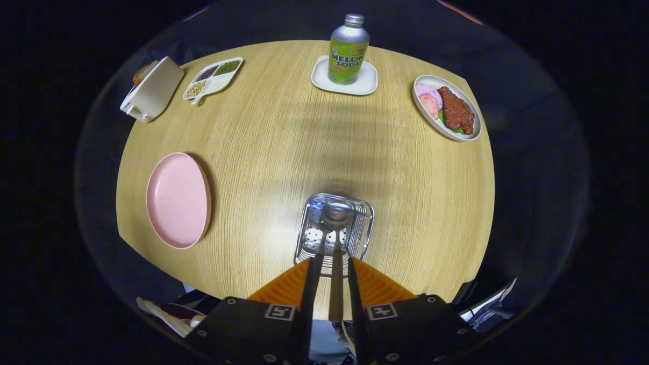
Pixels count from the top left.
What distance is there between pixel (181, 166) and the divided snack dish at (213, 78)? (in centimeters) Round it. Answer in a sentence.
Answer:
The 3D distance between pixel (181, 166) and the divided snack dish at (213, 78) comes to 27 cm.
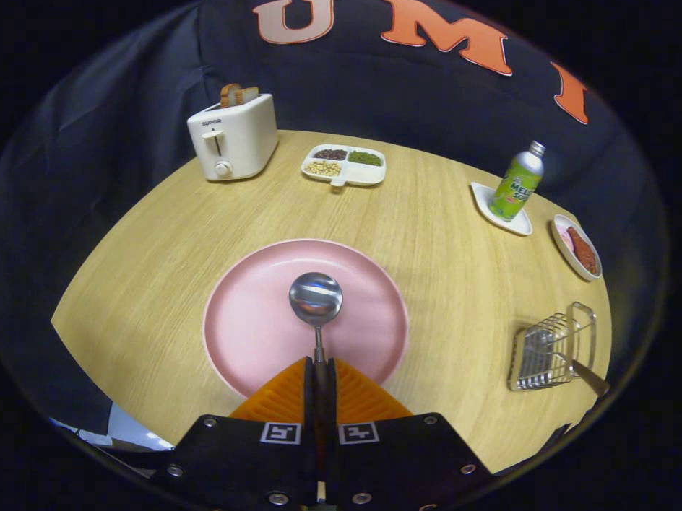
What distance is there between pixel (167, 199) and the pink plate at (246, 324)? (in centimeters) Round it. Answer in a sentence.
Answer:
The 3D distance between pixel (167, 199) and the pink plate at (246, 324) comes to 34 cm.
